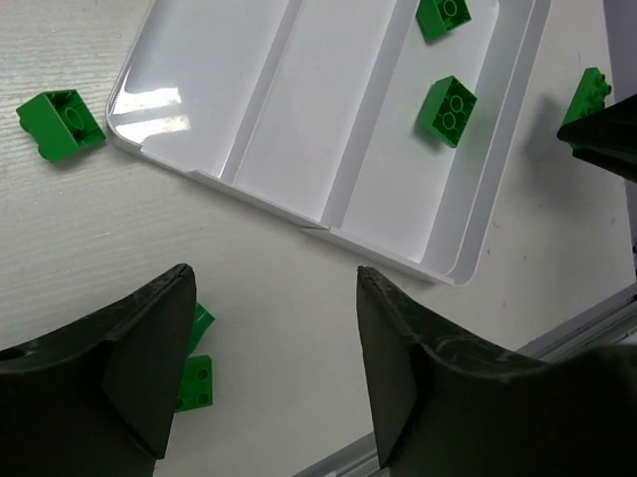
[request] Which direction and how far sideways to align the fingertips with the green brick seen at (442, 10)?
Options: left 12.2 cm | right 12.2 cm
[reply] right 12.2 cm
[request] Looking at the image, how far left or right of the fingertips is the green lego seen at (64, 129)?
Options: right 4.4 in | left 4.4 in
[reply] left 4.4 in
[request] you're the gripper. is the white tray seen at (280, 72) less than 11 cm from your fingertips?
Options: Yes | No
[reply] No
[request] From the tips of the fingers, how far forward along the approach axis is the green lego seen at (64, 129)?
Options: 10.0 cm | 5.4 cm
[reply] 10.0 cm
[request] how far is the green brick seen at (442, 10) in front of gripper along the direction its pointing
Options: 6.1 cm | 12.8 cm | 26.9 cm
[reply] 26.9 cm
